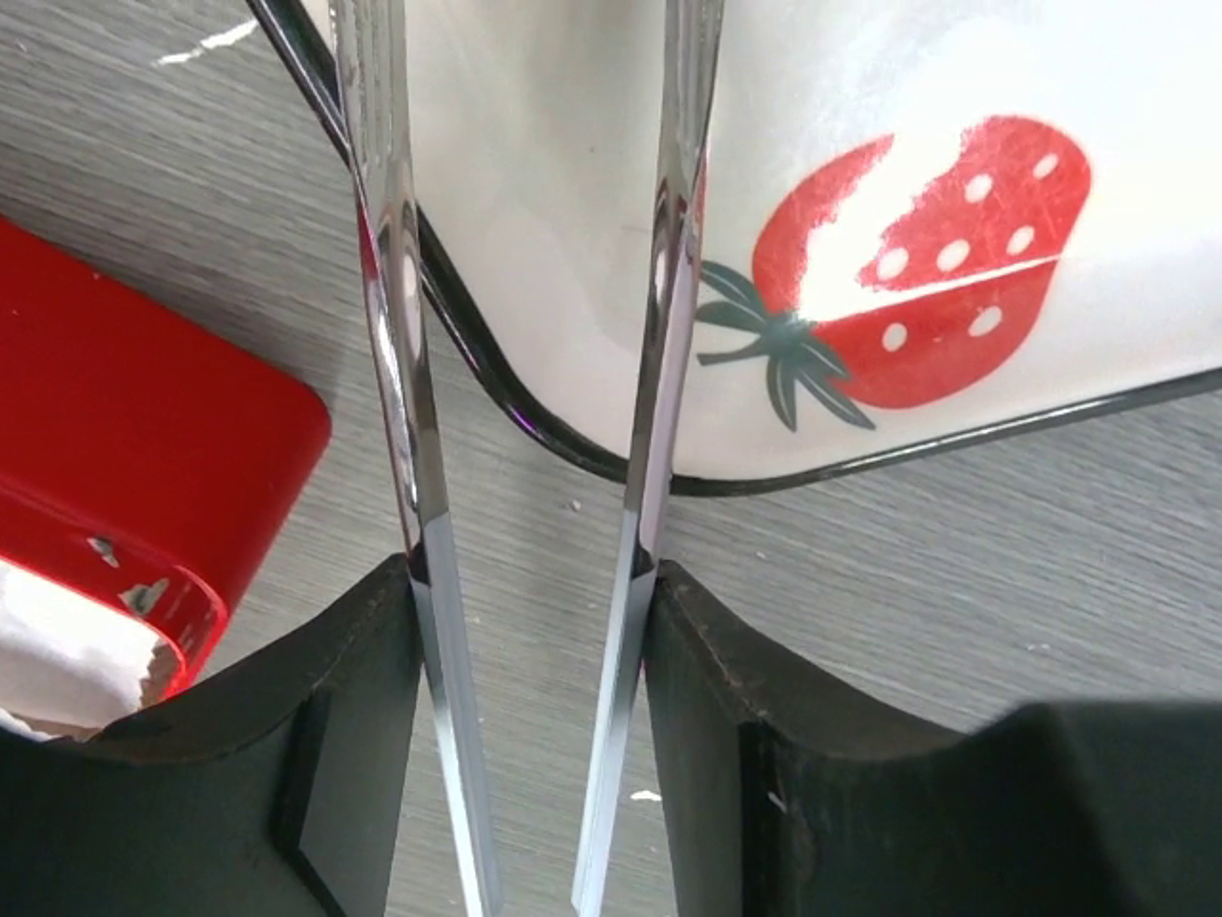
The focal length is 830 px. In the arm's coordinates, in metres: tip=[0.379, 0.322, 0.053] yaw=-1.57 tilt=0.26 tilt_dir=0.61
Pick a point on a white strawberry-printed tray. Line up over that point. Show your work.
White strawberry-printed tray: at (1035, 186)
Going straight down, the gripper lands at: (557, 443)
Offset right in the image ≈ 0.075 m
Offset up in the image ≈ 0.063 m
Image right, in the arm's axes = (cos(yaw), sin(yaw)) = (cos(-1.57), sin(-1.57)) = (0.001, -1.000)
Image up, in the arm's axes = (-sin(yaw), cos(yaw)) = (1.000, 0.001)
Move = offset right * image right + offset up * image up = 0.075 * (0.001, -1.000) + 0.063 * (1.000, 0.001) = (0.063, -0.075) m
Goal = tip + move = (0.379, 0.322) + (0.063, -0.075) = (0.442, 0.247) m
Length of the move = sqrt(0.063^2 + (-0.075)^2) = 0.098 m
Lined up to begin with (within 0.02 m)? 0.098 >= 0.02, so no
